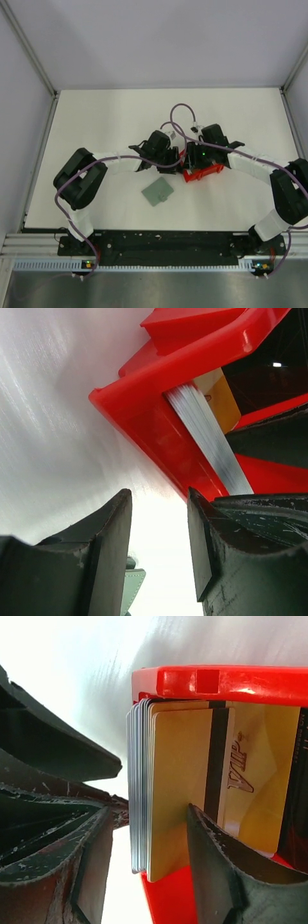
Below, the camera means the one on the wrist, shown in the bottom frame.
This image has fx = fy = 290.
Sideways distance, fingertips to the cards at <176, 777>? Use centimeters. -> right 1.2 centimeters
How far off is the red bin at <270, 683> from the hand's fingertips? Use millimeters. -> 89 millimeters
